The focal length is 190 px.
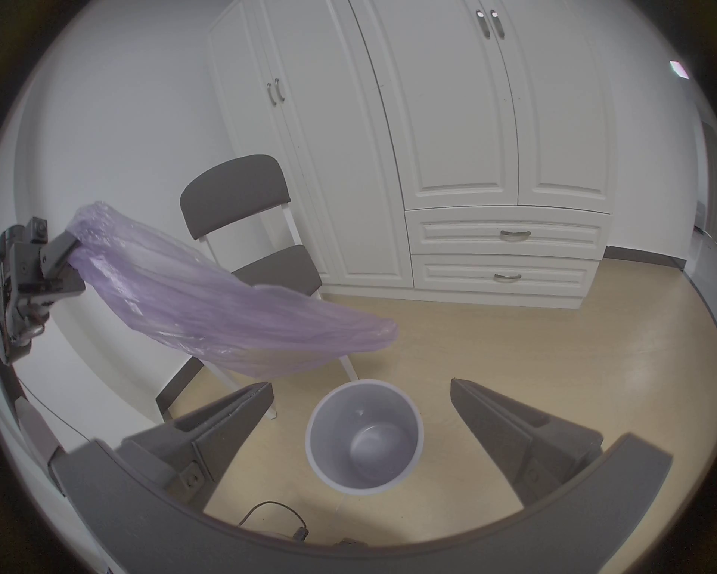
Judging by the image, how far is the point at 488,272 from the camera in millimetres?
680

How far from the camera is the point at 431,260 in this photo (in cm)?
76.0

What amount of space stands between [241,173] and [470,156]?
0.74 metres

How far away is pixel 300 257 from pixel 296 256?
0.062 ft

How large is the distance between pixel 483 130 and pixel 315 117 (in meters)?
0.58

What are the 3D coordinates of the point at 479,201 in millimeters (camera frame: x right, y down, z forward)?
(401, -286, 548)

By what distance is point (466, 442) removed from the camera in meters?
0.40

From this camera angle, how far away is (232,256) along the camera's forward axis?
3.384 ft

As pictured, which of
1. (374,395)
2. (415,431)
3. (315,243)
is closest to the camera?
(415,431)

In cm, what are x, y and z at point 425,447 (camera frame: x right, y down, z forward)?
(18.1, 43.6, 42.2)

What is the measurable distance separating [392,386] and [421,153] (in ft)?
2.22

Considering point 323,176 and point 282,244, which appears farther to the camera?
point 282,244

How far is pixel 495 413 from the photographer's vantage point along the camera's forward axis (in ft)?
0.18

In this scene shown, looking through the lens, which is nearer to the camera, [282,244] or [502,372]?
[502,372]

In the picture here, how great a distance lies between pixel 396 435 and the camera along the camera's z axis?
18.21 inches

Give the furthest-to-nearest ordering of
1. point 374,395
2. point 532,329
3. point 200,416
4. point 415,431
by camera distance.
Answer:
point 532,329
point 374,395
point 415,431
point 200,416

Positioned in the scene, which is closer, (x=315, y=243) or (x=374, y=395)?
(x=374, y=395)

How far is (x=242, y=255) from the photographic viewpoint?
1085 millimetres

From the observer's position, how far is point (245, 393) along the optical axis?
0.07m

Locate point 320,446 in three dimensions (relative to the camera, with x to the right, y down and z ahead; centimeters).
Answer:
(-8.3, 33.5, 33.4)

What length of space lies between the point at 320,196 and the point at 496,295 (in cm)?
87.4

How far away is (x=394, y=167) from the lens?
0.60 m

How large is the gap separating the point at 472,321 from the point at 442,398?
1.181 ft
